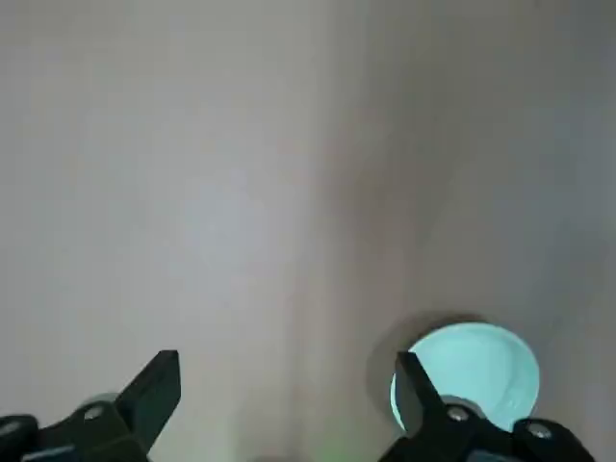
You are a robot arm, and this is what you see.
Between the point at <161, 397> and the point at <269, 143>, the one lying at greater depth is the point at <269, 143>.
Checking the point at <80, 120> against the point at <158, 448>, the one with less depth is the point at <80, 120>.
From where the picture was taken, the point at <434, 373> is about 20 in away.
The photo places the point at <227, 85> at a depth of 17 in.
The depth of the point at <475, 15> is 16 in.
Measured in 3D, the distance from the point at <80, 120> to the point at <269, 143> is 9 in.
